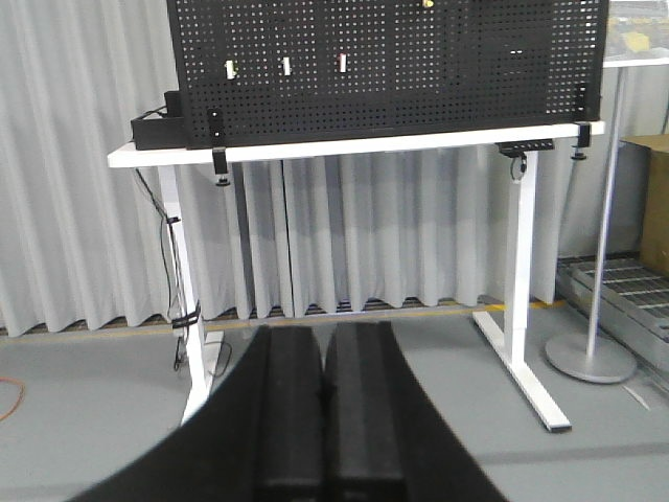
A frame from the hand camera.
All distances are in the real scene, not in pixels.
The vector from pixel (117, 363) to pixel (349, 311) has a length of 0.90 m.
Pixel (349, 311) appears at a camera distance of 2.11 m.
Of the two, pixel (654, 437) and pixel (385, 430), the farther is pixel (654, 437).
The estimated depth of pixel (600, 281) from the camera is 1.65 m.
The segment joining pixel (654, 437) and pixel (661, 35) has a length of 1.09 m.
